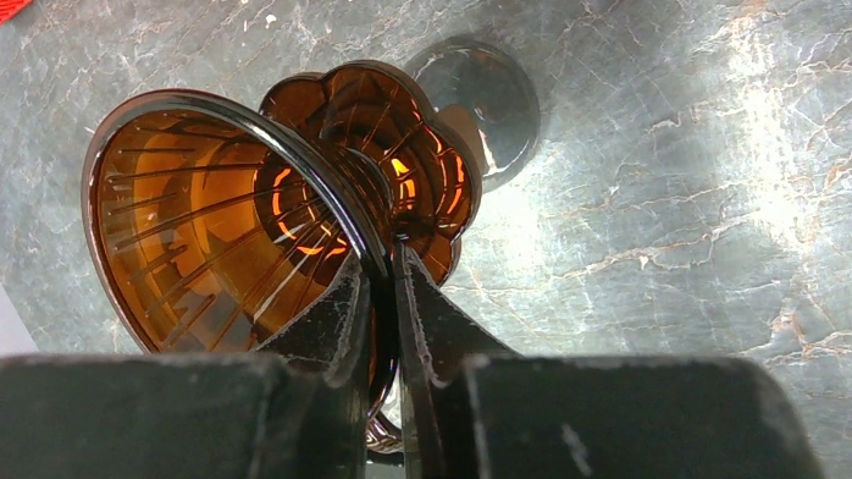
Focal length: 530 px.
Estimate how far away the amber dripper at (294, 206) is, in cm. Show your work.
Real span: about 12.5 cm
Opposite edges: (88, 237), (479, 180)
Span in pixels = sqrt((479 - 88)^2 + (237 - 180)^2) = 395 px
Depth = focal length * real span / span in pixels = 530 * 12.5 / 395 = 16.8 cm
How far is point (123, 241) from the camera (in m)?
0.165
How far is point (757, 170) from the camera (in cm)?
25.5
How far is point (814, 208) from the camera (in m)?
0.249
